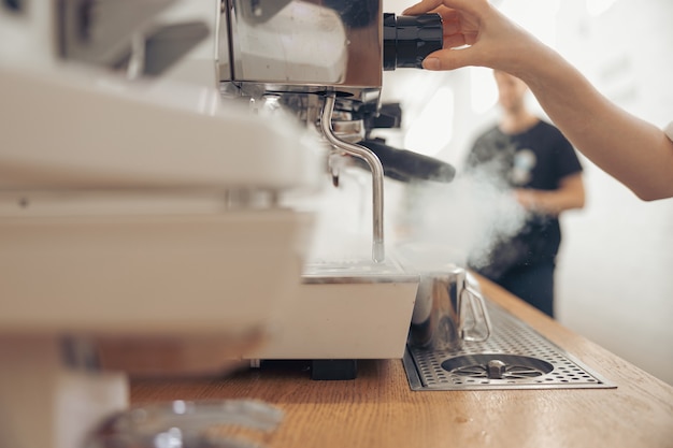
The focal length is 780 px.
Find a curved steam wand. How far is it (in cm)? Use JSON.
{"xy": [372, 165], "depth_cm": 81.6}
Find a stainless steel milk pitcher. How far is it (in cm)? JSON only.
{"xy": [447, 312], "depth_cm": 89.8}
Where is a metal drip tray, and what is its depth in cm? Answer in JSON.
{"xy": [501, 362], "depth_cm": 84.7}
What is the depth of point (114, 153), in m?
0.491
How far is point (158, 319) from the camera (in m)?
0.511
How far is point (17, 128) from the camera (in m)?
0.482
